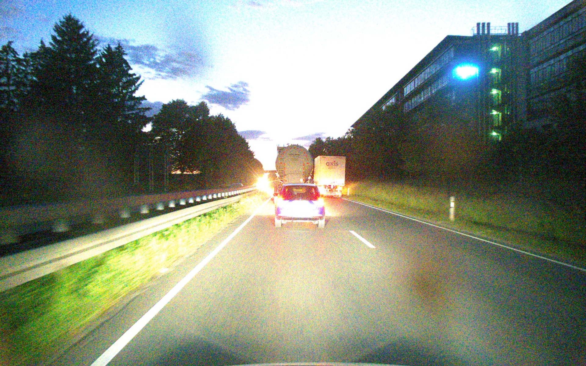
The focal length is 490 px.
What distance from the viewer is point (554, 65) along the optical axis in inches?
2073

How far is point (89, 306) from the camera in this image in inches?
214

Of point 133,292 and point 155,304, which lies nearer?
point 155,304

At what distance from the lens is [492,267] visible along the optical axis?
9.17 meters

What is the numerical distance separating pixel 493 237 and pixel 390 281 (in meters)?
8.02

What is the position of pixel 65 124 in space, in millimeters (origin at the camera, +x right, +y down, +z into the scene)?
(-24929, -5729, 52976)

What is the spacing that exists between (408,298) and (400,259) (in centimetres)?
339

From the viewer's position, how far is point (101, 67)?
183 ft

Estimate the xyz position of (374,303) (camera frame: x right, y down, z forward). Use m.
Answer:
(0.97, 1.50, 6.26)

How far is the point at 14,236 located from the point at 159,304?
205cm

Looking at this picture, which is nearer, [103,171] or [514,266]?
[514,266]

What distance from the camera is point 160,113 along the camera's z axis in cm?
7752

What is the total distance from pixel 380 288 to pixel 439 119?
47.5 meters

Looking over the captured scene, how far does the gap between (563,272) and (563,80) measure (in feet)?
72.2

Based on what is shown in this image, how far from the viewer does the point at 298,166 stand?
31035 millimetres

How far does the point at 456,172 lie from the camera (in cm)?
5389

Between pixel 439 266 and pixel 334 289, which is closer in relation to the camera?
pixel 334 289

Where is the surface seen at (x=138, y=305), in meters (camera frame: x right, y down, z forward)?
(-1.96, 1.47, 6.07)

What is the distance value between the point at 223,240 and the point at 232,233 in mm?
1627

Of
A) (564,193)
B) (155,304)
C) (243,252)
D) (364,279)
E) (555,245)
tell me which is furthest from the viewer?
(564,193)

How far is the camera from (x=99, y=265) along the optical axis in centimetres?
707

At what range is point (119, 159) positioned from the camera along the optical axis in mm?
65245

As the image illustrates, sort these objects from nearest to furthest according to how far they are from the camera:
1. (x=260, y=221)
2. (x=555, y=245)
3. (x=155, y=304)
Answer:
(x=155, y=304) < (x=555, y=245) < (x=260, y=221)
